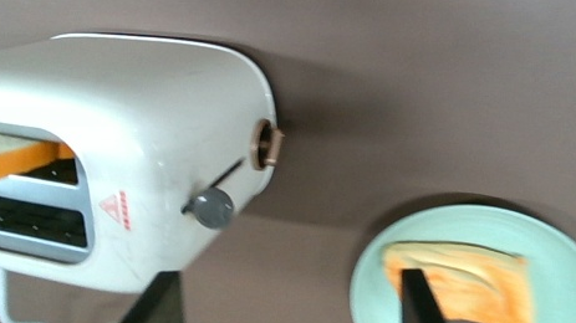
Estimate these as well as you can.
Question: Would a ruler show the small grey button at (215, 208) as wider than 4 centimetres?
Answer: nope

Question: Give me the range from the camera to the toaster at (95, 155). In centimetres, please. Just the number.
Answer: 25.3

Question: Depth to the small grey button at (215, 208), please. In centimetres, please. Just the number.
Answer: 26.4

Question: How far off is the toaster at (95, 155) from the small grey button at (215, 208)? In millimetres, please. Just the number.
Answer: 69

